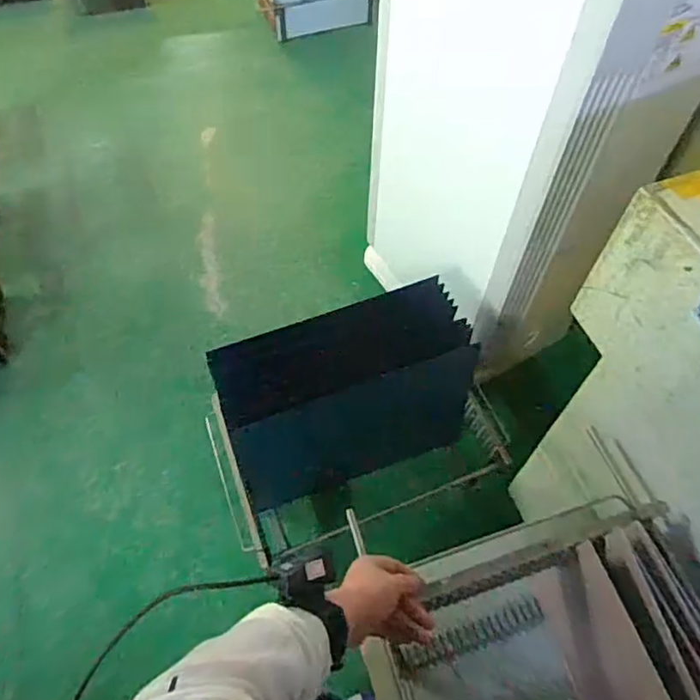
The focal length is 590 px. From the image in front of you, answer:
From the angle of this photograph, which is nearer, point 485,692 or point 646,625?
point 646,625

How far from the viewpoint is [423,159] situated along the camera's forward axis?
54.60 inches

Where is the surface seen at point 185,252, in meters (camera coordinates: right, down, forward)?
(-0.621, -0.373, 2.138)

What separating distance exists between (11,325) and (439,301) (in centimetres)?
135.7

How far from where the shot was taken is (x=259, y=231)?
211.6cm

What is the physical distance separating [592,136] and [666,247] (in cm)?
40.6

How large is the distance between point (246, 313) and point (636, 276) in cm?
150.9

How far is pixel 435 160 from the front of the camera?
135.6cm

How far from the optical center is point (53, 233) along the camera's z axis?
1987 millimetres

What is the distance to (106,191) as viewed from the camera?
2074 millimetres

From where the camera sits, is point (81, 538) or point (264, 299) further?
point (264, 299)

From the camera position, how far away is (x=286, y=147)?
2.44 metres

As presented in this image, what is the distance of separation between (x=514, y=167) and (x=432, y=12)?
13.67 inches

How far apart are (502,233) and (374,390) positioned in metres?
0.49

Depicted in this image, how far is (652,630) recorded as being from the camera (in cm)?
71.3

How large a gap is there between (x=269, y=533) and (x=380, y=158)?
1012mm

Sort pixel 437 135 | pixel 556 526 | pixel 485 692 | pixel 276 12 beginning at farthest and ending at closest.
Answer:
pixel 276 12, pixel 437 135, pixel 556 526, pixel 485 692

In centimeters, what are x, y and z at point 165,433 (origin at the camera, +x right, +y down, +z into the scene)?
(-51.0, 21.9, 162.1)

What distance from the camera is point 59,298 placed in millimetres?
1934

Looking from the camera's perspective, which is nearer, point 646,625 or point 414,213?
point 646,625

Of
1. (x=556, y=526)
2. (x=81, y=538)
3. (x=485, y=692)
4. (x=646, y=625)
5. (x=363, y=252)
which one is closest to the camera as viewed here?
(x=646, y=625)

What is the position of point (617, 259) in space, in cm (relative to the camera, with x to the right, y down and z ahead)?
(34.6, -12.3, 78.1)

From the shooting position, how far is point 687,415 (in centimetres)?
76.8
